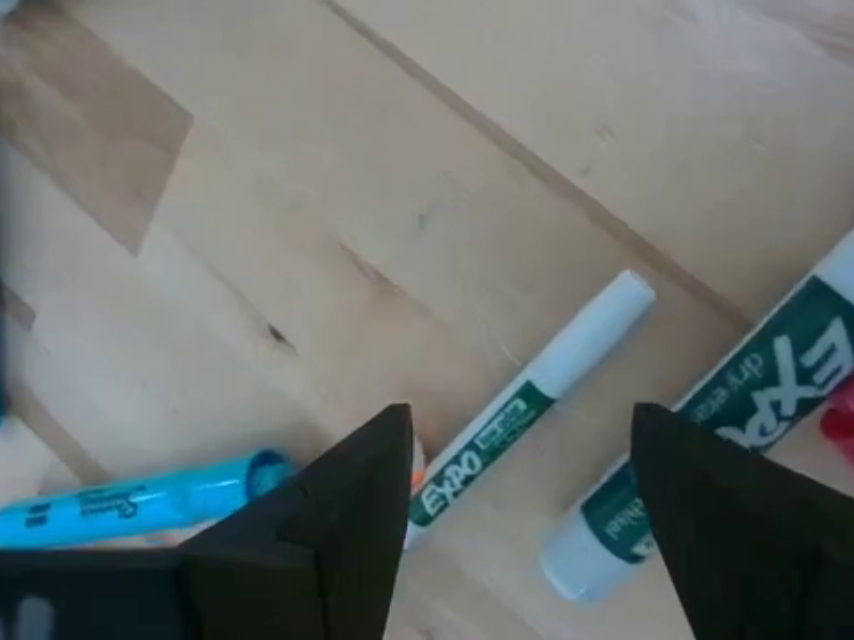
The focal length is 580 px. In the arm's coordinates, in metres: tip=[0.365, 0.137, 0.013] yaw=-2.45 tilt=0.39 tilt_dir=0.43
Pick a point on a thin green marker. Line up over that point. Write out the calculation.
Thin green marker: at (545, 395)
Going straight down, the gripper lands at: (541, 396)
Gap right in the picture ≈ 0.001 m
Gap up in the picture ≈ 0.000 m
Picture right, in the arm's axes = (cos(yaw), sin(yaw)) = (cos(-2.45), sin(-2.45)) = (-0.770, -0.638)
Picture up, in the arm's axes = (-sin(yaw), cos(yaw)) = (0.638, -0.770)
Move = gap right × picture right + gap up × picture up = 0.001 × (-0.770, -0.638) + 0.000 × (0.638, -0.770) = (-0.001, -0.001) m
Target = tip + move = (0.365, 0.137) + (-0.001, -0.001) = (0.364, 0.136) m
Distance to move = √((-0.001)² + (-0.001)²) = 0.001 m
Already lined up (within 0.02 m)? 0.001 < 0.02, so yes
